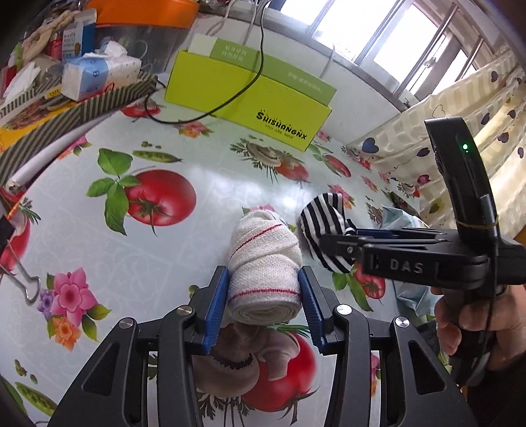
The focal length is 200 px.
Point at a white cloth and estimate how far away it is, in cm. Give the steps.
Pixel: (265, 254)
Opposite edges: (228, 266), (299, 268)
Size in the image = √((299 - 228)² + (268 - 266)²) = 71 px
Real size ≈ 3.9 cm
Distance from the camera = focal length × real size / size in the image = 200 × 3.9 / 71 = 11.0 cm
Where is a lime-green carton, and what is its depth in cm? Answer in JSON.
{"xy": [201, 82], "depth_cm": 25.2}
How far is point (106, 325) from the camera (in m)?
0.083
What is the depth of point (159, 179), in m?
0.171
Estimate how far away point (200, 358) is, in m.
0.099
